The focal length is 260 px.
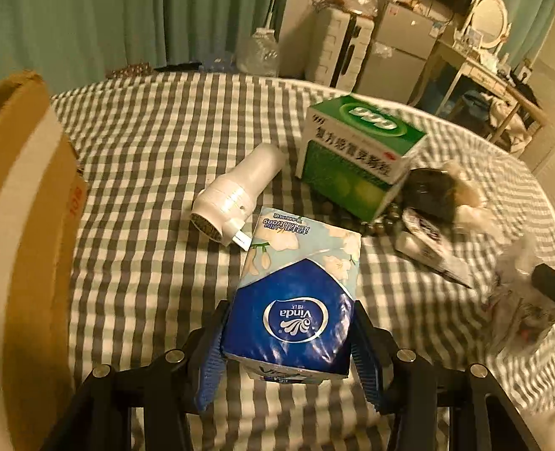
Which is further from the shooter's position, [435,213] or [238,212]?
[435,213]

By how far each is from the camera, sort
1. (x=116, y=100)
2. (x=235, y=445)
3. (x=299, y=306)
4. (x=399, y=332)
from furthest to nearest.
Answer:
(x=116, y=100)
(x=399, y=332)
(x=235, y=445)
(x=299, y=306)

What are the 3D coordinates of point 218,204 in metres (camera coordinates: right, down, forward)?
(-0.043, -0.015, 0.184)

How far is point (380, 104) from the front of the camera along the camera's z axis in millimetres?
352

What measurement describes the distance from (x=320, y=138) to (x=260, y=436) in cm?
22.7

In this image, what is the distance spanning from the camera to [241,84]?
313 millimetres

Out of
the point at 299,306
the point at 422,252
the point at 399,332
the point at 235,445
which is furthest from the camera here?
the point at 422,252

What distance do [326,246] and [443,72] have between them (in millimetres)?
1972

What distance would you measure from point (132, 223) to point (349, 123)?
19.8 centimetres

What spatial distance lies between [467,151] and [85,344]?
20.35 inches

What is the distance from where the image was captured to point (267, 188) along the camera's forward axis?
242mm

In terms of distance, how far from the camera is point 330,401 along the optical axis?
0.148m

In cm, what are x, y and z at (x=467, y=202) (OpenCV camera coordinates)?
(21.1, -2.9, 23.4)

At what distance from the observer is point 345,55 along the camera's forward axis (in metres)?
1.217

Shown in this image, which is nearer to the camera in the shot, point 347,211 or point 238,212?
point 238,212

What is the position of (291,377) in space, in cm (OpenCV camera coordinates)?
(0.5, 6.4, 9.7)

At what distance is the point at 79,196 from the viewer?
0.194 metres

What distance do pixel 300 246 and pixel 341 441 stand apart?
14.5 cm

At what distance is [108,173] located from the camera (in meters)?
0.228

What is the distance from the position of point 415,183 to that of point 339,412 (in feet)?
0.724

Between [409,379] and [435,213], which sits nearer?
[409,379]

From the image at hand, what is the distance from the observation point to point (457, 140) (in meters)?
0.315

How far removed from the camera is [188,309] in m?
0.176
